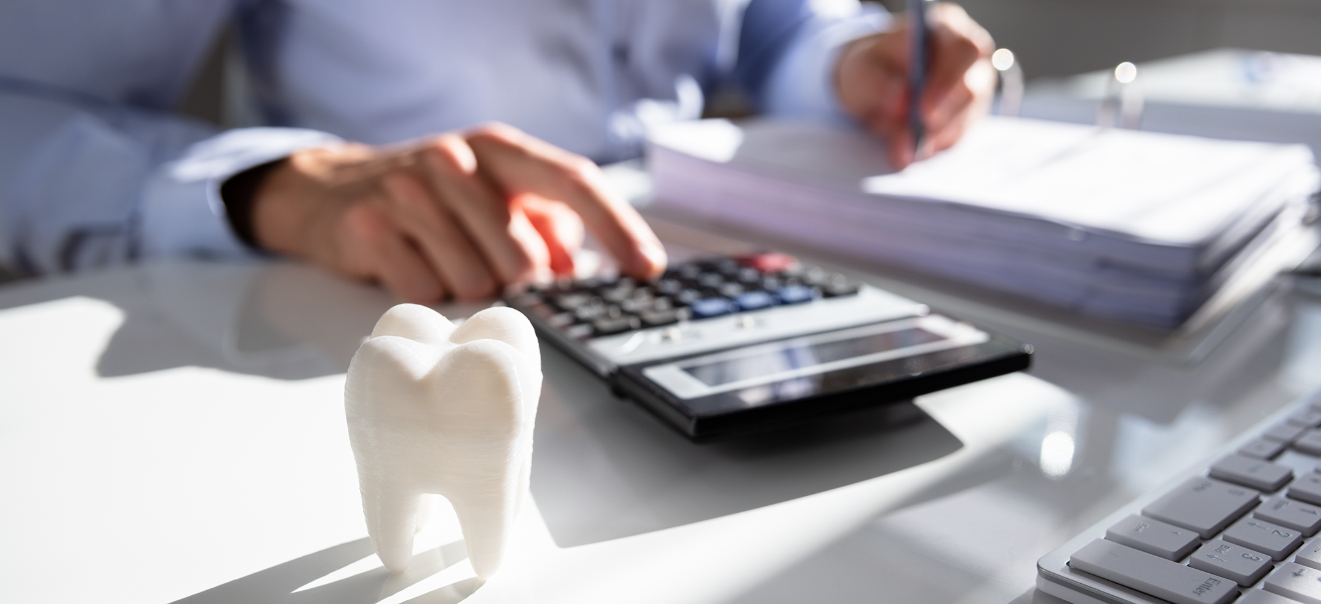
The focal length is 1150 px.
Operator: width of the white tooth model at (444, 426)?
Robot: 4.2 centimetres.
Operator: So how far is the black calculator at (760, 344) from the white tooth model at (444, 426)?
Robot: 15.8 centimetres.
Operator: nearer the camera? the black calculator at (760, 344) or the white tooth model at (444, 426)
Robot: The white tooth model.
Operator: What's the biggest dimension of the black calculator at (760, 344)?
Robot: 18.1 centimetres.
